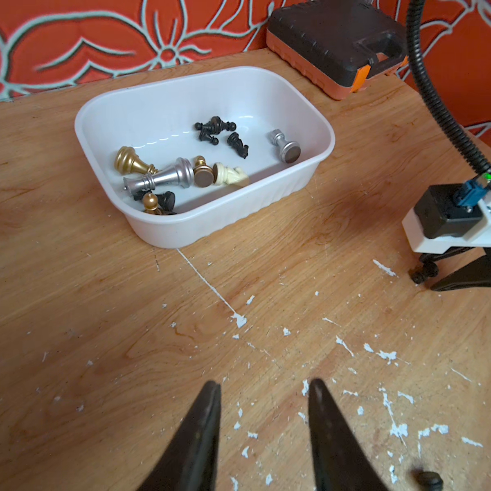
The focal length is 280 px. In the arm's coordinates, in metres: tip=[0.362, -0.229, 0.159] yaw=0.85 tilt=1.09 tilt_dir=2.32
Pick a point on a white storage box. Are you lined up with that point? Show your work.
White storage box: pixel (147, 116)
Going straight down, the gripper lands at: (228, 420)
Error right in the image ≈ -0.113 m
Error up in the image ≈ 0.268 m
Image right, in the arm's axes = (cos(yaw), sin(yaw)) = (cos(0.85), sin(0.85)) = (0.660, 0.751)
Image up, in the arm's axes = (-sin(yaw), cos(yaw)) = (-0.751, 0.660)
Move = error right × image right + error up × image up = -0.113 × (0.660, 0.751) + 0.268 × (-0.751, 0.660) = (-0.276, 0.092) m
Target = tip + move = (0.362, -0.229) + (-0.276, 0.092) = (0.086, -0.137) m
Length of the move = √((-0.276)² + 0.092²) = 0.291 m
Lined up (within 0.02 m)? 0.291 ≥ 0.02, so no
